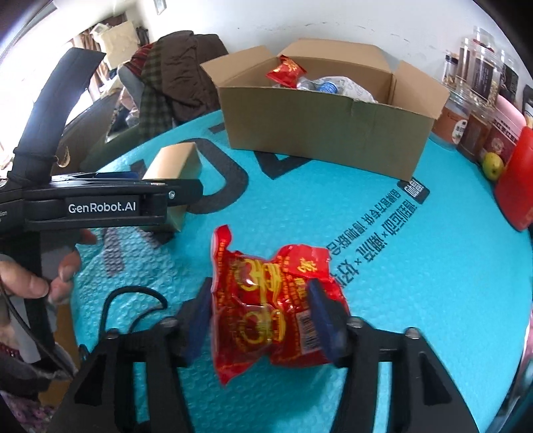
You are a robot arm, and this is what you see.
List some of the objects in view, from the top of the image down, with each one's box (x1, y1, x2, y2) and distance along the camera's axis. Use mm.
- cardboard box: [202, 39, 449, 181]; 158 mm
- clear plastic bottle: [297, 76, 375, 103]; 240 mm

